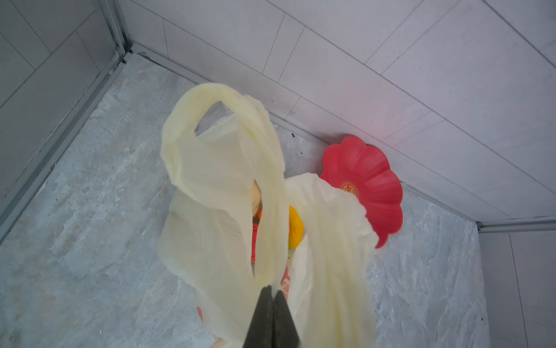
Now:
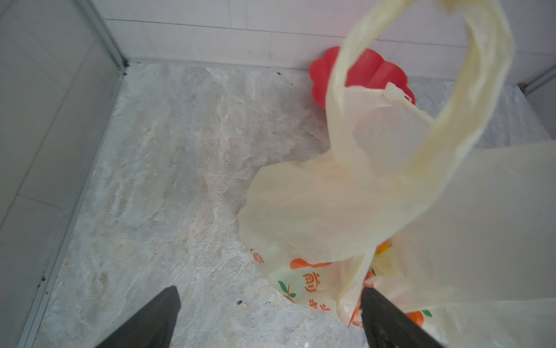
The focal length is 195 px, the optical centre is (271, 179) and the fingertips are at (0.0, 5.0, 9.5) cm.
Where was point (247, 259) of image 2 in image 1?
[199, 346]
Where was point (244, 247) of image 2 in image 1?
[200, 331]
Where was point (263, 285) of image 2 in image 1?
out of view
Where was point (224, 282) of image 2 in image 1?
out of view
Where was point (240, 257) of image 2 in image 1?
[191, 343]
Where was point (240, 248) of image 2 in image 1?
[194, 332]
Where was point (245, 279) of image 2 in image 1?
out of view
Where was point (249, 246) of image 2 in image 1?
[209, 331]
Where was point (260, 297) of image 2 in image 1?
out of view
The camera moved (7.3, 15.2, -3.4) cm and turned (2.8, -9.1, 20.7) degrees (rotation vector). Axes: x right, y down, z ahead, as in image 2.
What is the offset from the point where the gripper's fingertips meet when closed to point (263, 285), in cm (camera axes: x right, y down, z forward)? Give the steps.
In image 1: out of view, so can't triangulate
Estimated depth ≈ 32.9 cm
Right of the camera ≈ -1.5 cm
Down from the camera ≈ 16.7 cm
From the fingertips = (right, down, depth) - fingertips = (-1.5, 16.7, 32.9) - (0.0, 5.0, 9.5) = (-1.5, 11.7, 23.4) cm
Between the fingers? no
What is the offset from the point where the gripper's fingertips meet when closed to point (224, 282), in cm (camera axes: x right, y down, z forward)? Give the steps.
In image 1: out of view, so can't triangulate
Estimated depth ≈ 32.7 cm
Right of the camera ≈ -8.0 cm
Down from the camera ≈ 16.1 cm
From the fingertips = (right, down, depth) - fingertips = (-8.0, 16.1, 32.7) - (0.0, 5.0, 9.5) = (-8.0, 11.1, 23.2) cm
Between the fingers? no
